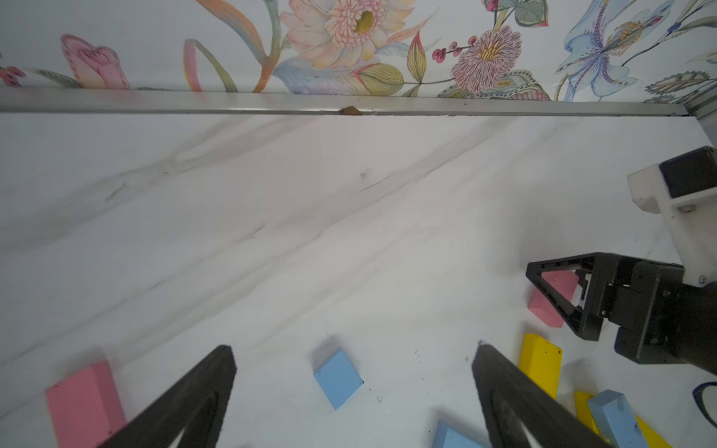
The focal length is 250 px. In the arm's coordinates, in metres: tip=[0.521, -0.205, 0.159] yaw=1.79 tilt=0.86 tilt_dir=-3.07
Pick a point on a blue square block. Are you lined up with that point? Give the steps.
Blue square block: at (337, 377)
Spot straight below the gripper: (330, 340)
Gap right in the picture ≈ 0.005 m
Gap up in the picture ≈ -0.026 m
Picture right, in the arm's axes = (cos(yaw), sin(yaw)) = (cos(1.79), sin(1.79)) = (-0.217, 0.976)
Picture up, in the arm's axes = (-sin(yaw), cos(yaw)) = (-0.976, -0.217)
Move = gap right × picture right + gap up × picture up = 0.005 × (-0.217, 0.976) + (-0.026) × (-0.976, -0.217) = (0.024, 0.011) m
Target = tip + move = (0.521, -0.205) + (0.024, 0.011) = (0.545, -0.194) m
Distance to move = √(0.024² + 0.011²) = 0.026 m
Lined up (within 0.02 m)? 0.026 ≥ 0.02, so no
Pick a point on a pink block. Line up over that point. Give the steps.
Pink block: at (83, 398)
Spot straight below the gripper: (330, 340)
Gap right in the picture ≈ -0.171 m
Gap up in the picture ≈ -0.032 m
Picture right, in the arm's axes = (cos(yaw), sin(yaw)) = (cos(1.79), sin(1.79)) = (-0.217, 0.976)
Picture up, in the arm's axes = (-sin(yaw), cos(yaw)) = (-0.976, -0.217)
Move = gap right × picture right + gap up × picture up = -0.171 × (-0.217, 0.976) + (-0.032) × (-0.976, -0.217) = (0.068, -0.160) m
Target = tip + move = (0.521, -0.205) + (0.068, -0.160) = (0.589, -0.365) m
Distance to move = √(0.068² + (-0.160)²) = 0.174 m
Already lined up (within 0.02 m)? 0.174 ≥ 0.02, so no
